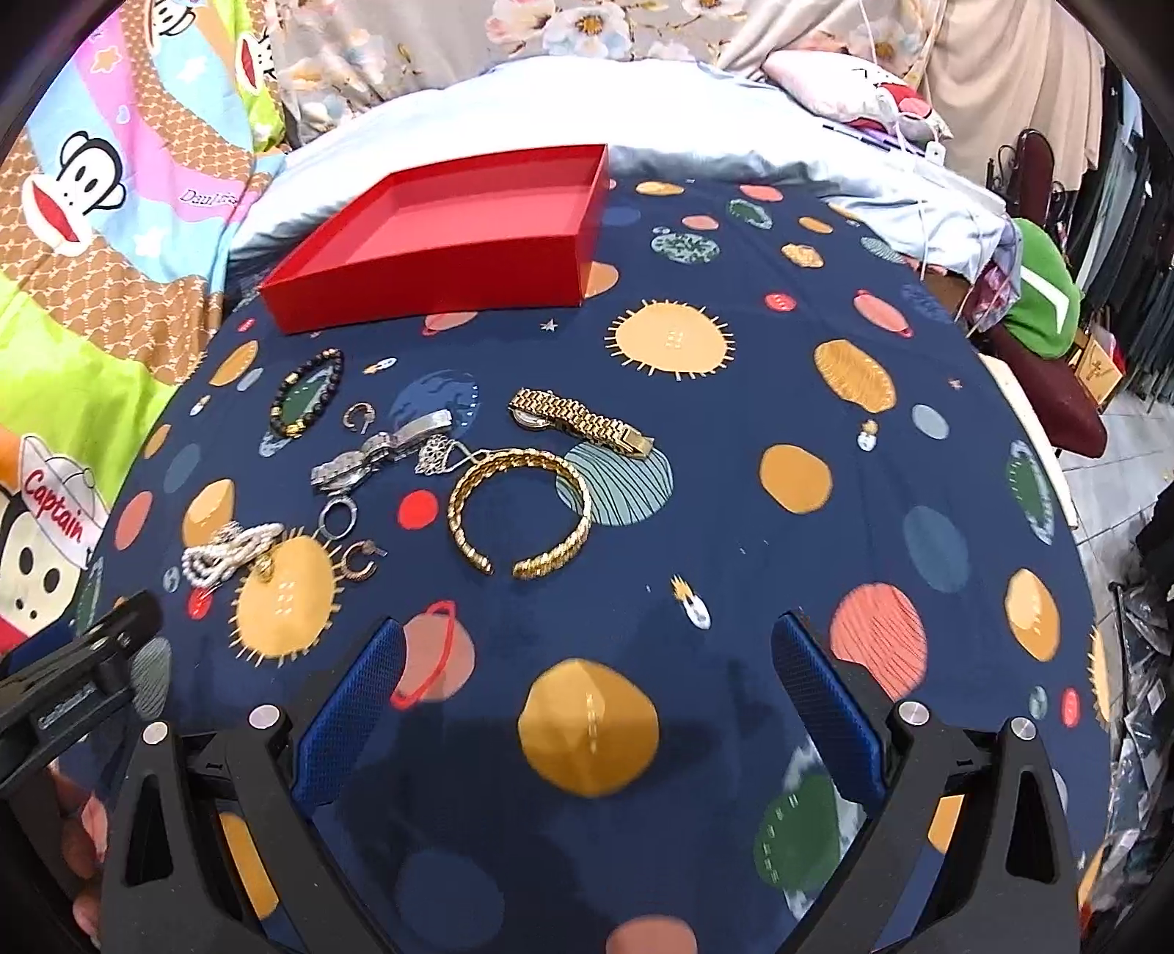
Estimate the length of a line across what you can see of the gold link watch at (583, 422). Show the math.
True size ≈ 7.1 cm
Endpoints: (511, 401), (653, 443)
Size in pixels = √((653 - 511)² + (443 - 401)²) = 148 px
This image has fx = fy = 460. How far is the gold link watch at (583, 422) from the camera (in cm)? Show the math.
Distance = focal length · true size / size in pixels = 460 · 7.1 / 148 = 22.1 cm
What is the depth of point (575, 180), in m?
0.383
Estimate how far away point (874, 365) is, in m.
0.225
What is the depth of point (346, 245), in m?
0.335
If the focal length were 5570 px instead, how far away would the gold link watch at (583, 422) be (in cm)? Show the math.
Distance = focal length · true size / size in pixels = 5570 · 7.1 / 148 = 267.2 cm
